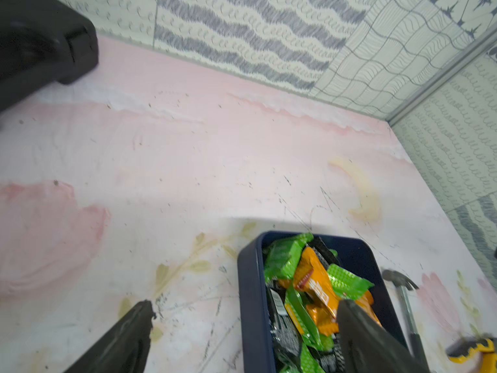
Operator: From the wrist camera's view, on which side of the gripper, left or right, could another object sit while sharing the orange packet at column 311, row 279's side?
Robot: right
Operator: Camera's-eye view: which sideways move, right or left, would carry the gripper clear of the orange packet at column 311, row 279?
Robot: left
